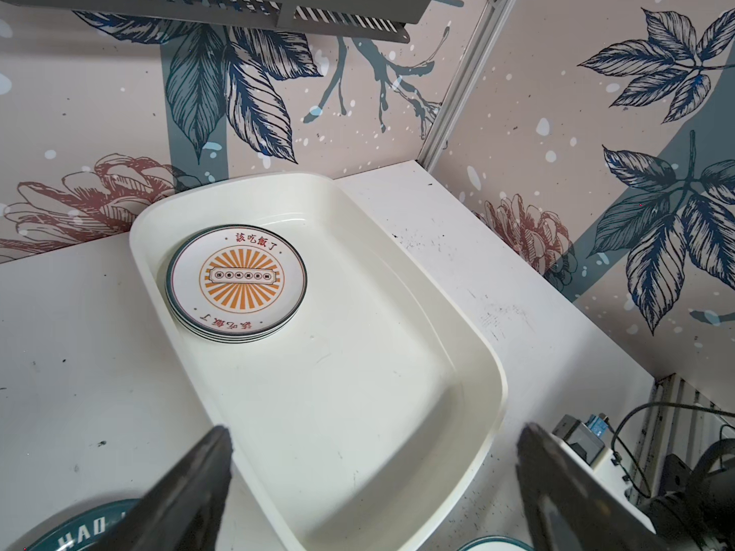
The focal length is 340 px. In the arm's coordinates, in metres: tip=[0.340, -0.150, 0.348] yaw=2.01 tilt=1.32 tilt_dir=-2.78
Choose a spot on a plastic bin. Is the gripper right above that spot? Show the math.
Plastic bin: at (363, 395)
Spot straight below the gripper: below the image
Error right in the image ~ 0.093 m
Error up in the image ~ 0.177 m
Image right, in the arm's axes = (cos(yaw), sin(yaw)) = (cos(2.01), sin(2.01)) = (-0.425, 0.905)
Image up, in the arm's axes = (-sin(yaw), cos(yaw)) = (-0.905, -0.425)
Move = error right * image right + error up * image up = 0.093 * (-0.425, 0.905) + 0.177 * (-0.905, -0.425) = (-0.200, 0.009) m
New position = tip + move = (0.340, -0.150) + (-0.200, 0.009) = (0.140, -0.141) m
Distance to move = sqrt((-0.200)**2 + 0.009**2) = 0.200 m
Lined up (within 0.02 m)? 0.200 >= 0.02, so no
